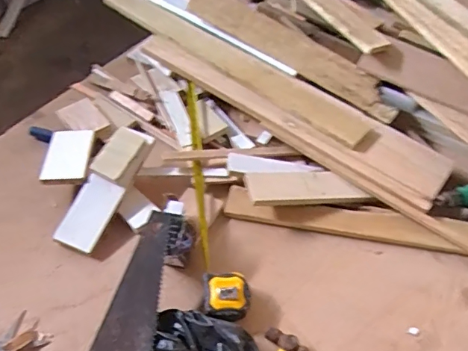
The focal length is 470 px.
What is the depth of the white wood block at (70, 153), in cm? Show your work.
Edge pixels: (39, 180), (93, 131)
True size ~ 15.1 cm
Size in pixels = sqrt((93 - 39)**2 + (180 - 131)**2) = 73 px
Depth = focal length * true size / size in pixels = 470 * 15.1 / 73 = 97.2 cm
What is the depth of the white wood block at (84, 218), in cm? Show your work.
Edge pixels: (108, 180), (69, 247)
True size ~ 14.8 cm
Size in pixels = sqrt((108 - 69)**2 + (247 - 180)**2) = 78 px
Depth = focal length * true size / size in pixels = 470 * 14.8 / 78 = 89.2 cm
